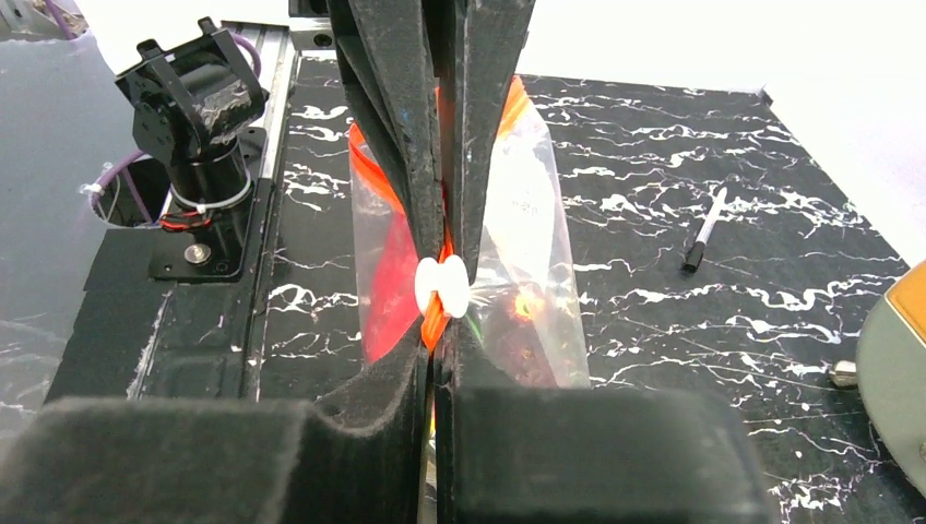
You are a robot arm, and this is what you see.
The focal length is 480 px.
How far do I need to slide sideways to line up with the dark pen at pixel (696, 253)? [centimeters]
Around 25.0 centimetres to the right.
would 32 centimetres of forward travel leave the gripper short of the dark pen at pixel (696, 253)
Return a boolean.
False
